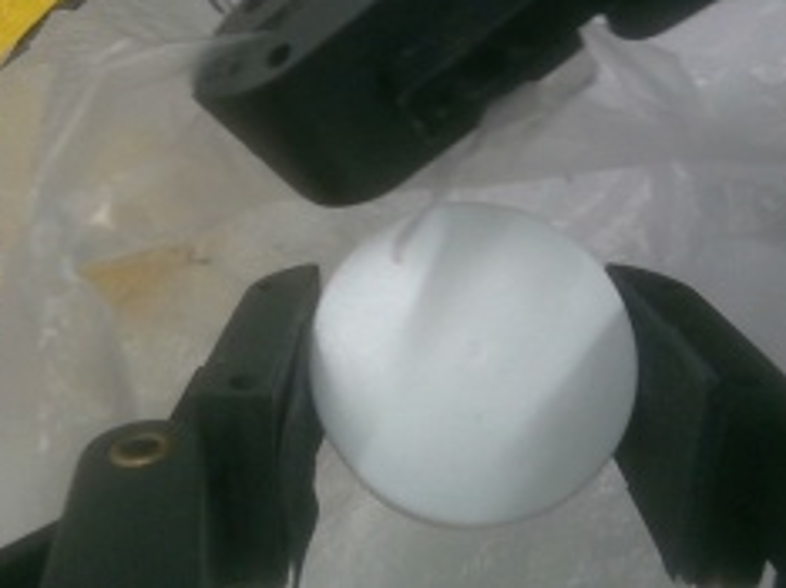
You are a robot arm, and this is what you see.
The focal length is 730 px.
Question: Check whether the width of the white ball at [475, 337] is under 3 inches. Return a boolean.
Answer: true

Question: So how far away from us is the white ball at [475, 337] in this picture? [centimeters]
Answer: 7.6 centimeters

